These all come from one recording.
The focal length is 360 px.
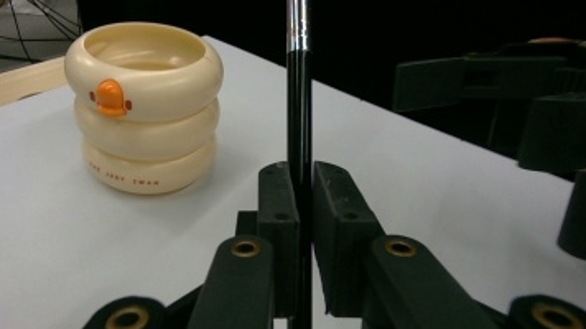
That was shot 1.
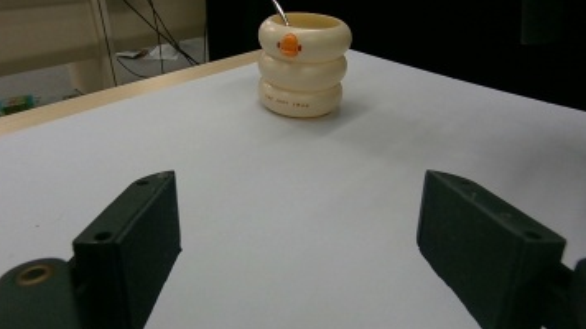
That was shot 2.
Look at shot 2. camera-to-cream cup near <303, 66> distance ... 37 cm
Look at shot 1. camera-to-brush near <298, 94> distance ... 9 cm
